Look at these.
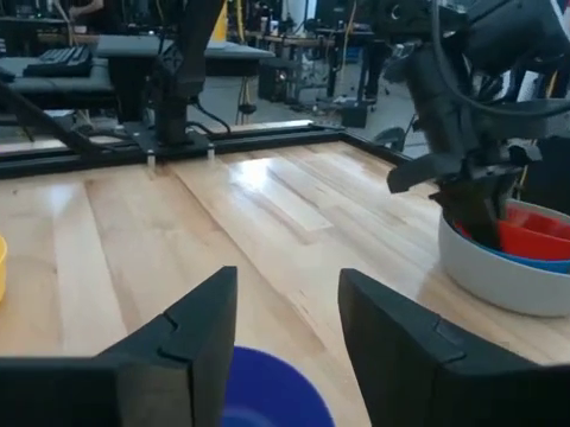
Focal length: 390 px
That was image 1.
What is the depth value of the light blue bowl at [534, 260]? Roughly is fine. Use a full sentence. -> From the lens, the light blue bowl at [534, 260] is about 37 cm away.
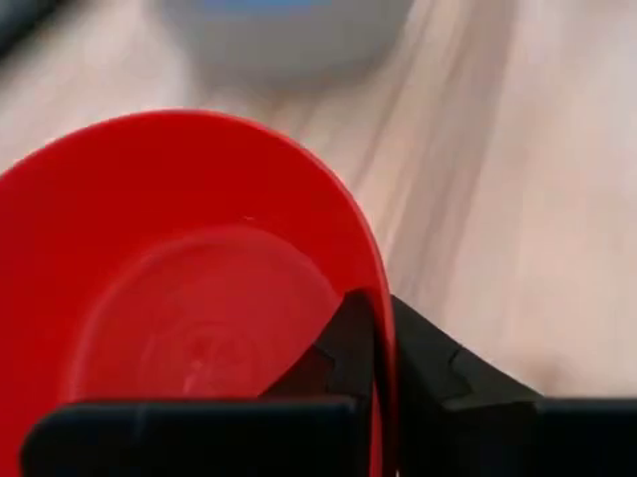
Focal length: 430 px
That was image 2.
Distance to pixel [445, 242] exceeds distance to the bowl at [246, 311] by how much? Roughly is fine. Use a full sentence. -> Taking the bowl at [246, 311] as the reference, pixel [445, 242] is farther away by 5 cm.
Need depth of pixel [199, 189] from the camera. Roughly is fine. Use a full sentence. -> From the viewpoint of this photo, pixel [199, 189] is 13 cm away.
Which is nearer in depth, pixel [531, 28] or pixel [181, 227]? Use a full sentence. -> Between pixel [531, 28] and pixel [181, 227], the one closer to the camera is pixel [181, 227].
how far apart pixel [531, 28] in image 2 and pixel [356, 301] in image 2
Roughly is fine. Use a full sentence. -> Measured in 3D, the distance from pixel [531, 28] in image 2 to pixel [356, 301] in image 2 is 24 cm.
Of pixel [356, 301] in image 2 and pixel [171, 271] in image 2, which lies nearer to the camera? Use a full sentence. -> For pixel [356, 301] in image 2 versus pixel [171, 271] in image 2, closer to the camera is pixel [356, 301] in image 2.
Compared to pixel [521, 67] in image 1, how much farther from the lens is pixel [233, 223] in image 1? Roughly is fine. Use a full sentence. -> Measured from the camera, pixel [233, 223] in image 1 sits behind pixel [521, 67] in image 1 by 14 cm.
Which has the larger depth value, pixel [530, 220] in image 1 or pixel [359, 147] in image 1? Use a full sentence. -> As for pixel [530, 220] in image 1 and pixel [359, 147] in image 1, the farther away is pixel [359, 147] in image 1.
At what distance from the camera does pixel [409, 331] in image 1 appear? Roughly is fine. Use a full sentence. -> Pixel [409, 331] in image 1 has a depth from the camera of 7 cm.
